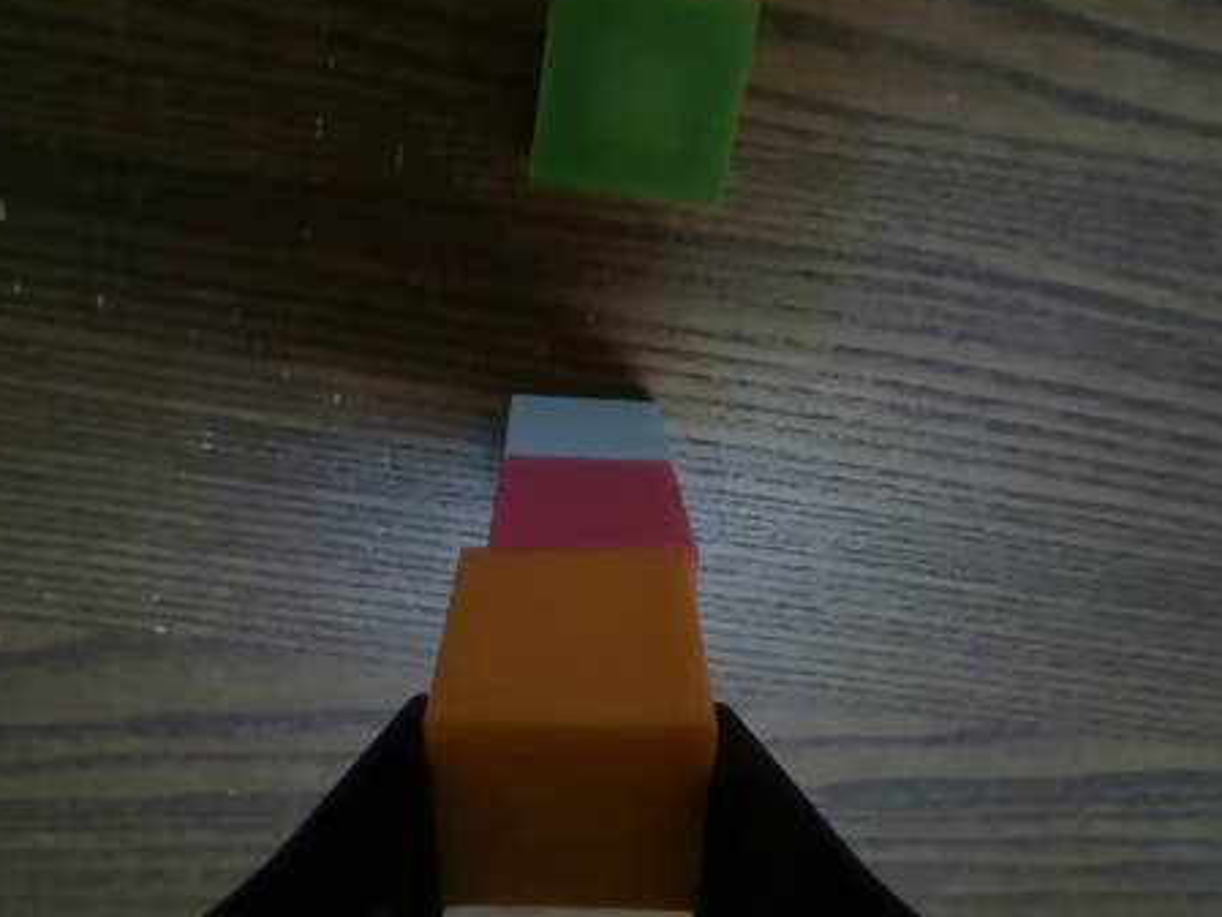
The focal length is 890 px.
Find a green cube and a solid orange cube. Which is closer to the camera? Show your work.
Green cube: at (646, 69), depth ≈ 11.2 cm
Solid orange cube: at (567, 711), depth ≈ 7.9 cm
Compare the depths: 7.9 < 11.2
Closer: solid orange cube
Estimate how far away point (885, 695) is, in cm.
18.0
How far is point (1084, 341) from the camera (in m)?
0.15
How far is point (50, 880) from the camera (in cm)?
19.6
